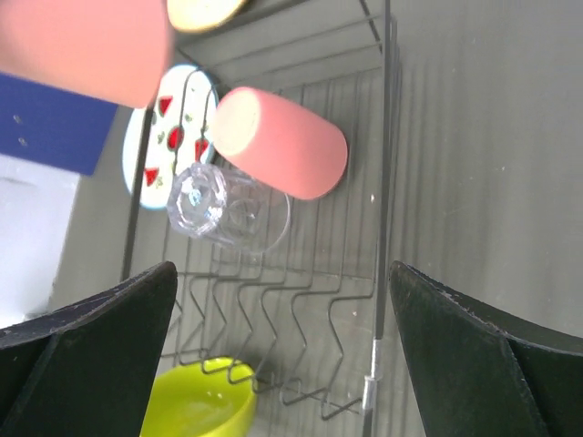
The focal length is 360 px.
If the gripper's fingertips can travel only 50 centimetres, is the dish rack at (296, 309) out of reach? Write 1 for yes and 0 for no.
0
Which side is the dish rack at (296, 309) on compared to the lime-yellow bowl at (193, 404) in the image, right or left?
Right.
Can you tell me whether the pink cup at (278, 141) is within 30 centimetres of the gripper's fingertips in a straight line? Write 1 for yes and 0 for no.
1
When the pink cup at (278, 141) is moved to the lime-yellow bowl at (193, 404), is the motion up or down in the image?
Down.
